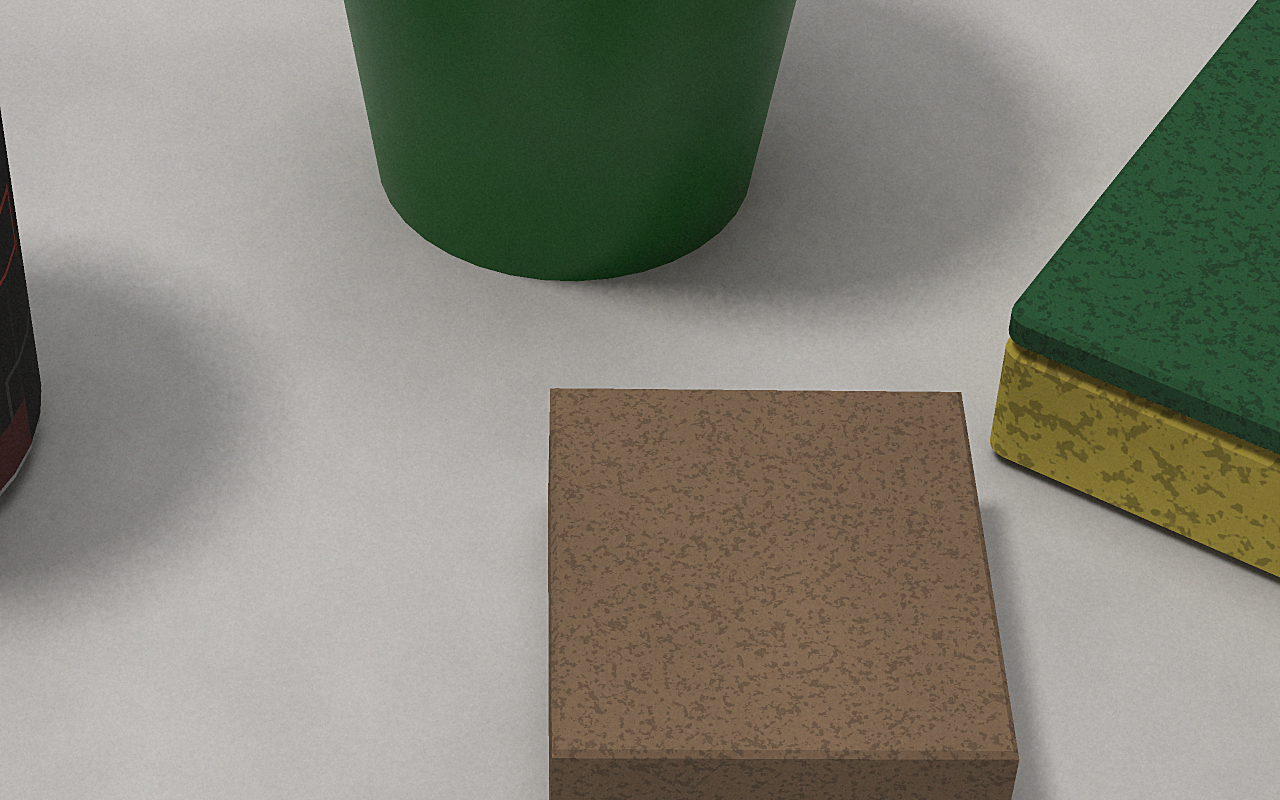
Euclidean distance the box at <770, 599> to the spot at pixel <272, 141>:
152 mm.
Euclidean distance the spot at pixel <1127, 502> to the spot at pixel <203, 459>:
140 mm.
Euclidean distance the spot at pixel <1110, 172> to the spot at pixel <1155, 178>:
49 mm.
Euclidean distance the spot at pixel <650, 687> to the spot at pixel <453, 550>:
60 mm.
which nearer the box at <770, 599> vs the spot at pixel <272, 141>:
The box at <770, 599>.
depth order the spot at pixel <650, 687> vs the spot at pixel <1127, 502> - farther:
The spot at pixel <1127, 502>.
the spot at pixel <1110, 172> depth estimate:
491 mm.
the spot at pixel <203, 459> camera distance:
432 mm.
